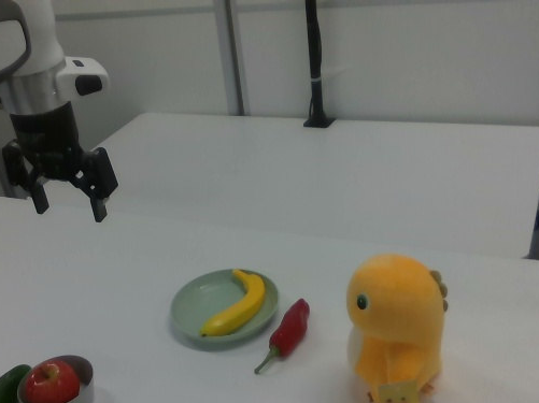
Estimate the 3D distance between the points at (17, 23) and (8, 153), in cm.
21.8
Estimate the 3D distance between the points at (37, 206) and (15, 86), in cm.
20.3
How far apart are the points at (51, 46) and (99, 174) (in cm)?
16.3
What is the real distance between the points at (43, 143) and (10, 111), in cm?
5.3
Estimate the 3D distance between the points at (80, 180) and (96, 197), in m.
0.030
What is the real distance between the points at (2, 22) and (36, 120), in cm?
14.3
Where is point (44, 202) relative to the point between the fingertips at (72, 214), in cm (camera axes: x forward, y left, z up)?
1.0, 4.1, 1.7
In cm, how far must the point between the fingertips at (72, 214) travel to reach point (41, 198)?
4.9
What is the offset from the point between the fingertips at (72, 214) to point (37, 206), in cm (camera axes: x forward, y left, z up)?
-0.1, 4.9, 1.0
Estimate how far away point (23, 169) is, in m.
0.894
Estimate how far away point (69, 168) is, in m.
0.838
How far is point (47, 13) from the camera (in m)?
0.729
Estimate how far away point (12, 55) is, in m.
0.680
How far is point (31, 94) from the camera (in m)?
0.751
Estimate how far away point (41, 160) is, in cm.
84.2
